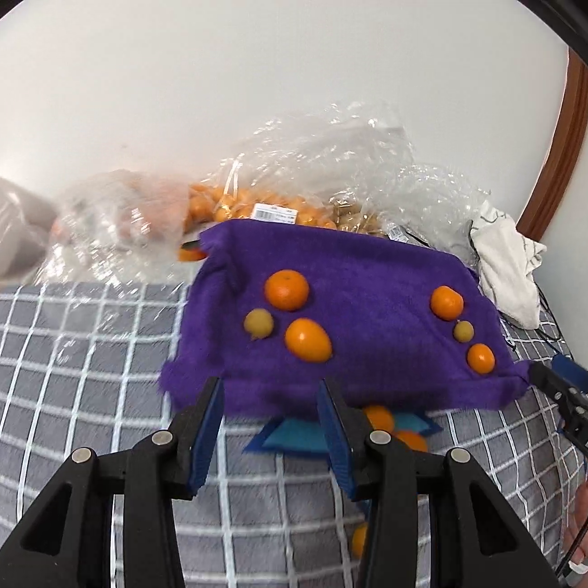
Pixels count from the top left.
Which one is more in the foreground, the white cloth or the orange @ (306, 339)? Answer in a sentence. In the comparison between the white cloth and the orange @ (306, 339), the closer to the camera is the orange.
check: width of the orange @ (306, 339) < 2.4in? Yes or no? Yes.
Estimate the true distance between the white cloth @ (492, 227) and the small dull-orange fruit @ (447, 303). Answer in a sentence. The distance of the white cloth @ (492, 227) from the small dull-orange fruit @ (447, 303) is about 9.5in.
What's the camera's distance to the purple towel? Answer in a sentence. The z-distance from the camera to the purple towel is 9.9in.
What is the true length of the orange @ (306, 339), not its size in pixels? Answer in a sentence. The span of the orange @ (306, 339) along its longest direction is 1.7in.
